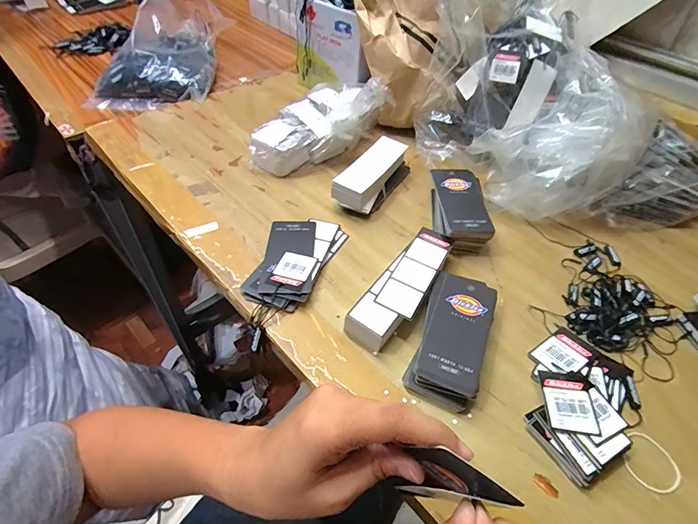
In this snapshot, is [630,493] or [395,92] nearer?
[630,493]

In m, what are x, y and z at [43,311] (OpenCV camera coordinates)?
(-0.501, 0.081, 0.639)

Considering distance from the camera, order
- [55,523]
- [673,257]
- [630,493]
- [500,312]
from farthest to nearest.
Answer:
[673,257], [500,312], [630,493], [55,523]

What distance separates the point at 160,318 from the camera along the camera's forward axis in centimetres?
133.7

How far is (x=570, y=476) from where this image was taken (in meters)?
0.29

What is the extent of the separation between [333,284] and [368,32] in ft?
1.12

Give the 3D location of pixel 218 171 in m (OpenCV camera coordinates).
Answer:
(-0.166, -0.114, 0.493)

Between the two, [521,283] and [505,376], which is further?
[521,283]

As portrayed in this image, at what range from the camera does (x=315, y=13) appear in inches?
22.65

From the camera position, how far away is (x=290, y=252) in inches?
15.78

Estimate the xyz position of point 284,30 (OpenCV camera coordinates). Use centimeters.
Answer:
(-14.5, -51.7, 87.2)

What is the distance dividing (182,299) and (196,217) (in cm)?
103.7

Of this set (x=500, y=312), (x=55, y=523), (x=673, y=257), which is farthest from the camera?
(x=673, y=257)

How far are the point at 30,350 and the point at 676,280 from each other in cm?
80.9

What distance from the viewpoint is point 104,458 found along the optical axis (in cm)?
26.7

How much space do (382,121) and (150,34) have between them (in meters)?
0.40

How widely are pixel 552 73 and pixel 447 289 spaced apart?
13.65 inches

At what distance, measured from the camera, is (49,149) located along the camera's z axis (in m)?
0.86

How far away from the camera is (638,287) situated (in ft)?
1.35

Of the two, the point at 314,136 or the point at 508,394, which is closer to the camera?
the point at 508,394

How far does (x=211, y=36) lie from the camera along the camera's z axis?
2.472ft

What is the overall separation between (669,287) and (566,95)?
0.25 meters

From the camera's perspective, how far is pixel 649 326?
1.255 ft
